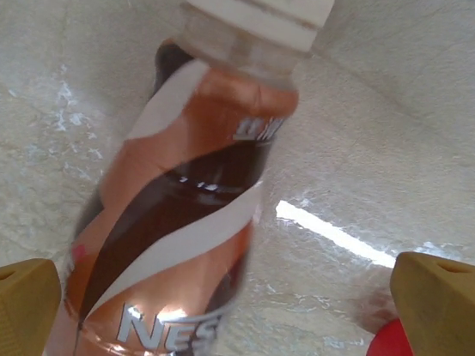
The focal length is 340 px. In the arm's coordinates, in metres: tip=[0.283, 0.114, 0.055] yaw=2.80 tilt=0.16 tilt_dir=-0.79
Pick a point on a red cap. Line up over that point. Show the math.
Red cap: pixel (389, 342)
Spot straight below the gripper: (236, 196)
Gap right in the picture ≈ 0.065 m
Gap up in the picture ≈ -0.058 m
Picture right, in the arm's axes = (cos(yaw), sin(yaw)) = (cos(2.80), sin(2.80)) = (-0.942, 0.335)
Picture up, in the arm's axes = (-sin(yaw), cos(yaw)) = (-0.335, -0.942)
Move = gap right × picture right + gap up × picture up = 0.065 × (-0.942, 0.335) + (-0.058) × (-0.335, -0.942) = (-0.042, 0.076) m
New position = tip + move = (0.283, 0.114) + (-0.042, 0.076) = (0.241, 0.190) m
Length of the move = √((-0.042)² + 0.076²) = 0.087 m
Lined up to begin with (within 0.02 m)? 0.087 ≥ 0.02, so no
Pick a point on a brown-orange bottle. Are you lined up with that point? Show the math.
Brown-orange bottle: pixel (162, 244)
Spot straight below the gripper: (236, 196)
Gap right in the picture ≈ -0.015 m
Gap up in the picture ≈ 0.014 m (measured parallel to the ground, though from here the point appears below the landing spot)
Picture right, in the arm's axes = (cos(yaw), sin(yaw)) = (cos(2.80), sin(2.80)) = (-0.942, 0.335)
Picture up, in the arm's axes = (-sin(yaw), cos(yaw)) = (-0.335, -0.942)
Move = gap right × picture right + gap up × picture up = -0.015 × (-0.942, 0.335) + 0.014 × (-0.335, -0.942) = (0.009, -0.018) m
New position = tip + move = (0.283, 0.114) + (0.009, -0.018) = (0.292, 0.096) m
Length of the move = √(0.009² + (-0.018)²) = 0.02012 m
Lined up (within 0.02 m)? 0.02012 ≥ 0.02, so no
